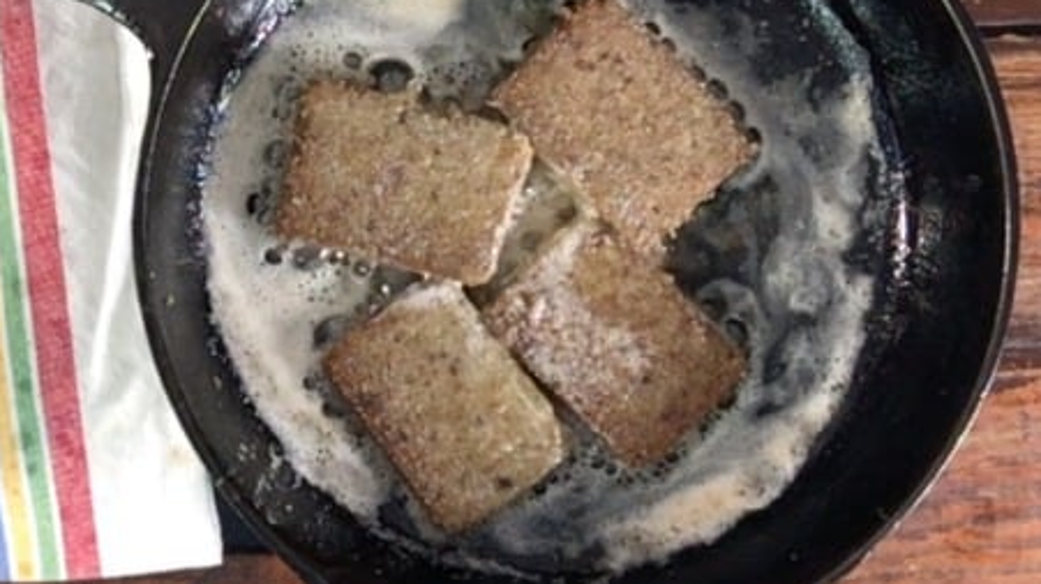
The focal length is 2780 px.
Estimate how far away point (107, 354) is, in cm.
88.6
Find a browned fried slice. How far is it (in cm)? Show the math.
Location: (624, 121)
Edges: (545, 38), (700, 201)
Span in the image = √((700 − 545)² + (201 − 38)²) = 225 px
Actual span ≈ 7.1 cm
Distance = focal length × actual span / span in the image = 2780 × 7.1 / 225 = 87.7 cm
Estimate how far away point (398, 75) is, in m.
0.889
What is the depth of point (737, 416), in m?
0.890
